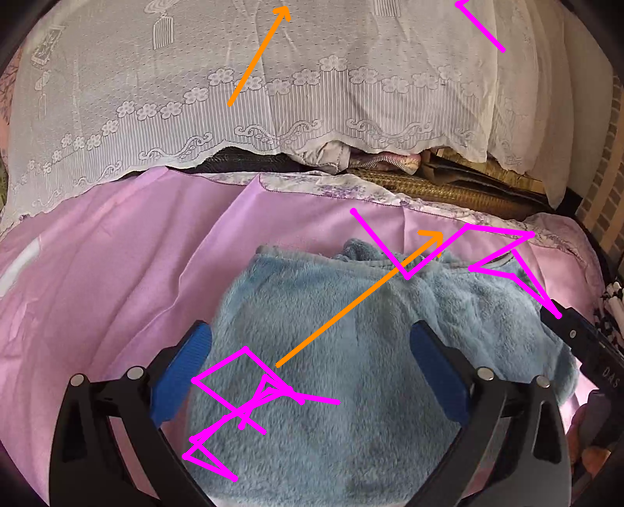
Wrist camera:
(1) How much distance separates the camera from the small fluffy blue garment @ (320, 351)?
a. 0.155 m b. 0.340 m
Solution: a.
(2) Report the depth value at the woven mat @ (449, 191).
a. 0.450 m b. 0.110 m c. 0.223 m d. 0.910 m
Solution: a.
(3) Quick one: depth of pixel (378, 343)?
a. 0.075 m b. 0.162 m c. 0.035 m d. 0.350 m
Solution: b.
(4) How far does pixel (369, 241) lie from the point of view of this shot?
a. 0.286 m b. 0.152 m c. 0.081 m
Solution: a.
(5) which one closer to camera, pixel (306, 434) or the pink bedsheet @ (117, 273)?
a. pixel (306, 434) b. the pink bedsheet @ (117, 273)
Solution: a.
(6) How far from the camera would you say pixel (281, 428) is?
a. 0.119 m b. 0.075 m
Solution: a.
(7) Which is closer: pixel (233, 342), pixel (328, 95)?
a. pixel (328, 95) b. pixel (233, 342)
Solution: b.
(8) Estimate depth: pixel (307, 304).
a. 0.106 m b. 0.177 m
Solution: b.
